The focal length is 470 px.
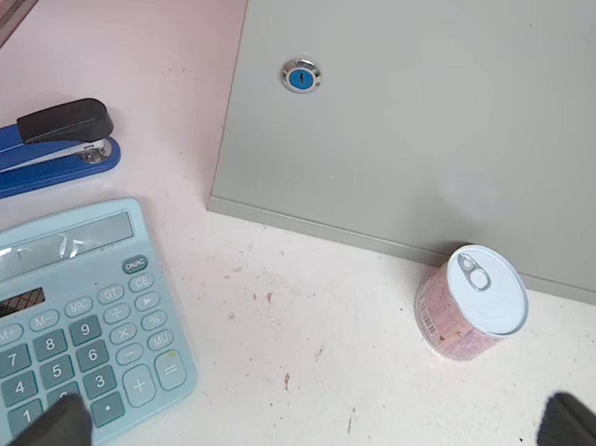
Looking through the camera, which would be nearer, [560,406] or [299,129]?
[560,406]

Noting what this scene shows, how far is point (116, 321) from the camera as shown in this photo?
34.5 centimetres

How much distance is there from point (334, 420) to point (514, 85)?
261mm

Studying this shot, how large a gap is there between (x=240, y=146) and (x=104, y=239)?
120 mm

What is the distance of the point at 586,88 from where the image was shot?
0.275 m

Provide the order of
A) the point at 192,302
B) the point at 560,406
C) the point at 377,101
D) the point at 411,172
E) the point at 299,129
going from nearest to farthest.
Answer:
the point at 560,406 → the point at 377,101 → the point at 299,129 → the point at 411,172 → the point at 192,302

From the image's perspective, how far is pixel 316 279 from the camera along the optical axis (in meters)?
0.424

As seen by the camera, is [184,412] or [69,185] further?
[69,185]

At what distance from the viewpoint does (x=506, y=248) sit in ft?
1.407

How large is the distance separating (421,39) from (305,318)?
236 mm

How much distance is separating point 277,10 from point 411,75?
92 millimetres

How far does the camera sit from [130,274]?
359mm

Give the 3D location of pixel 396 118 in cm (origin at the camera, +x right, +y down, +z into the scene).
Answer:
(6.9, -6.9, 31.4)

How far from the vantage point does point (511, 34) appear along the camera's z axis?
25.1 cm

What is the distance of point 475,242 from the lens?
0.426 metres

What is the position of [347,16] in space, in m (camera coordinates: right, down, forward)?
(0.029, -0.111, 0.254)

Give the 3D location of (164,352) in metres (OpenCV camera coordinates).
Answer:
(-0.094, 0.083, 0.347)

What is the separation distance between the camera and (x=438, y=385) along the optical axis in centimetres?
40.7

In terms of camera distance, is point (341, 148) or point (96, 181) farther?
point (96, 181)

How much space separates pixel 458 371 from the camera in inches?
16.47

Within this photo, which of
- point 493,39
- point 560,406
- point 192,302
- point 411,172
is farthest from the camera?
point 192,302

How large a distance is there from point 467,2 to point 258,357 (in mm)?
281

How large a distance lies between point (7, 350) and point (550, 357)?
445 millimetres
